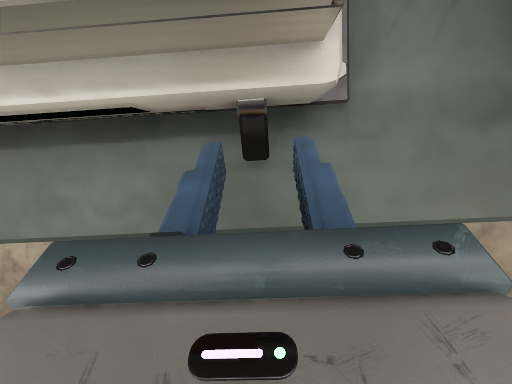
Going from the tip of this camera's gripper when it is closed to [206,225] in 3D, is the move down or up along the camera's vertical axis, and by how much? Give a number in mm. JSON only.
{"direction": "down", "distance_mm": 33}

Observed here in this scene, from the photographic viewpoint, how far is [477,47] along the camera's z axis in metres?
0.19

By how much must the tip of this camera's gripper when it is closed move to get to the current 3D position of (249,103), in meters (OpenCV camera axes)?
(-0.005, -0.026, -0.008)

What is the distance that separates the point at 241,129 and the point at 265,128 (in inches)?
0.54

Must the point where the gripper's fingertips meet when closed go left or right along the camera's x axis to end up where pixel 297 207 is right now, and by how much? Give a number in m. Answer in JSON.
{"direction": "right", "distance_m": 0.029}

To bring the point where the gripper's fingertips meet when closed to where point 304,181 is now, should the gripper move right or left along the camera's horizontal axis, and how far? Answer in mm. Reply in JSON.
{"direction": "right", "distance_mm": 18}

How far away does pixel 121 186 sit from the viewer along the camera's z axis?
8.61 inches

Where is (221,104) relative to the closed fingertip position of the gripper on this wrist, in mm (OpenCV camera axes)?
(-21, -30, 5)

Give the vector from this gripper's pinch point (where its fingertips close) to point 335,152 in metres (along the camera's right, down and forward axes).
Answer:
(0.054, -0.008, 0.045)

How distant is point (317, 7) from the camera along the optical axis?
3.80 inches

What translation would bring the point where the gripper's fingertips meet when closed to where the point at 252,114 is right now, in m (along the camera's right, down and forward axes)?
(-0.003, -0.022, -0.003)

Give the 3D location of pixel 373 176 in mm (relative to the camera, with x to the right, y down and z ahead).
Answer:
(83, -11, 210)

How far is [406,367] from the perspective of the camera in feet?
0.16

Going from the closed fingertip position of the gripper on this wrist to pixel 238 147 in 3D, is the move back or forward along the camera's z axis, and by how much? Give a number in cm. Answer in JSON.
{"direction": "forward", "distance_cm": 4.7}

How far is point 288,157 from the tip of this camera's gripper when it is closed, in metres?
0.05

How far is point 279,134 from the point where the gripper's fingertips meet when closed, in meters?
0.05

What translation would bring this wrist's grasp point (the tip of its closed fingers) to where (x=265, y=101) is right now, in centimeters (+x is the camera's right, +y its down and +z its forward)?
(0.4, -2.7, -0.8)

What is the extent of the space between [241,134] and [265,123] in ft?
0.05

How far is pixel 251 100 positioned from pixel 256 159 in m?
0.04

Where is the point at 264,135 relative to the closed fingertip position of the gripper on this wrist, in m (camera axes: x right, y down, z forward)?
(0.003, -0.012, 0.006)
